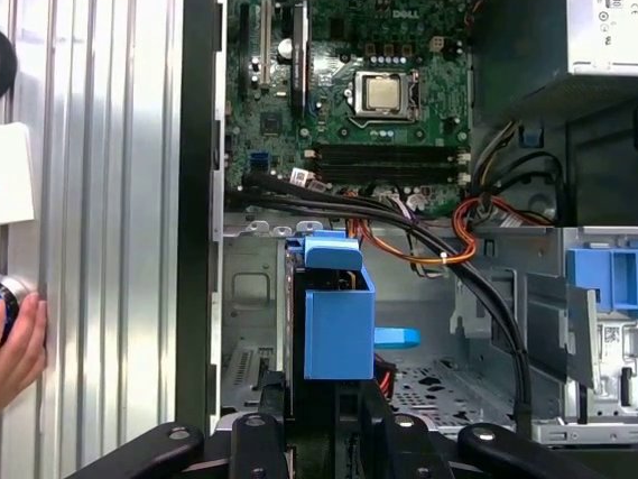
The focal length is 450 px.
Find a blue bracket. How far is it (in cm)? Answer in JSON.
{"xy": [620, 274], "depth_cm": 28.5}
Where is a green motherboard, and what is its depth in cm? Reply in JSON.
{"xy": [348, 66], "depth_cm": 43.9}
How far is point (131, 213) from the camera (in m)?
0.441
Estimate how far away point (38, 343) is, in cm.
41.4
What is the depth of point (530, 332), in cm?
32.7
